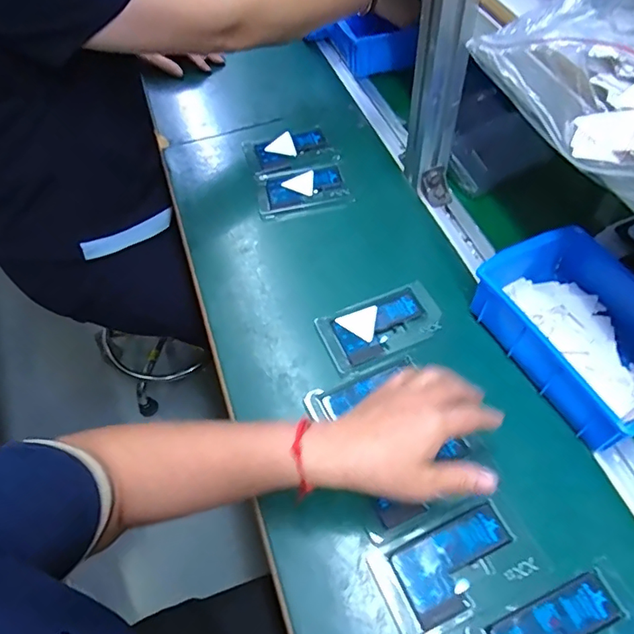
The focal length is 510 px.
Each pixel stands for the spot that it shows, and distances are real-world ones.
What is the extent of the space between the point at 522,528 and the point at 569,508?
0.160ft

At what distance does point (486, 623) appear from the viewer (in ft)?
1.27

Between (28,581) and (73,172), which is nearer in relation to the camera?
(28,581)

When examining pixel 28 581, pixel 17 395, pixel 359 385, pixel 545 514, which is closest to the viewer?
pixel 28 581

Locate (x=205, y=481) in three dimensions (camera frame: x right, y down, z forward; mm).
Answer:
(-85, 125, 387)

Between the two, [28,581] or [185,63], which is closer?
[28,581]

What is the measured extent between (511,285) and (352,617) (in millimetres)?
354

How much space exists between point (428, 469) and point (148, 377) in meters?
1.03

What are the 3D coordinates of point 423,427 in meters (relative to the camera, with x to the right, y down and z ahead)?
(0.078, 0.081, 0.375)

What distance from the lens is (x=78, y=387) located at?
4.366 ft

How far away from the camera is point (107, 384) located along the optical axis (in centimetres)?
136.0

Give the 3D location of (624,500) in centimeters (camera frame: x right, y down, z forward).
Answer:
(26.8, 16.0, 44.6)

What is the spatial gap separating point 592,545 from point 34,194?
795 mm

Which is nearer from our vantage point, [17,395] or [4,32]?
[4,32]

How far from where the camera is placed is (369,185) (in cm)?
66.9

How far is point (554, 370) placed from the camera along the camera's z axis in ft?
1.50

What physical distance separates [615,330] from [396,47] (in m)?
0.53

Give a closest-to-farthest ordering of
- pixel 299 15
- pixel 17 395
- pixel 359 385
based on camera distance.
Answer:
pixel 359 385
pixel 299 15
pixel 17 395

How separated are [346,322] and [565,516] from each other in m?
0.27

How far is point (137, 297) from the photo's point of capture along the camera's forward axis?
86.9 centimetres

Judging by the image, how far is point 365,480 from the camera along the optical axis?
14.47 inches

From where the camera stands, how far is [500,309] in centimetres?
49.5

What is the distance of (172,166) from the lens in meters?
0.71
